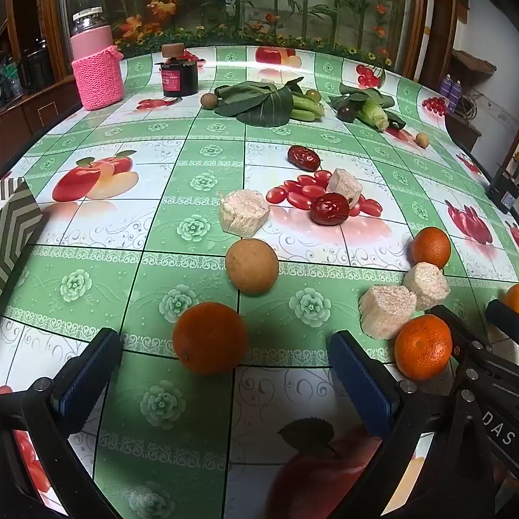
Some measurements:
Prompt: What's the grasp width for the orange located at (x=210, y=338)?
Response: 1.2 in

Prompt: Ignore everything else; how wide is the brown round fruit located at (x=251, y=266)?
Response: 1.0 in

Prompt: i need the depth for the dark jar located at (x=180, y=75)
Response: 11.3 in

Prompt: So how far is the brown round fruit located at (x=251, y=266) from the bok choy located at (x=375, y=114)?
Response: 12.8 in

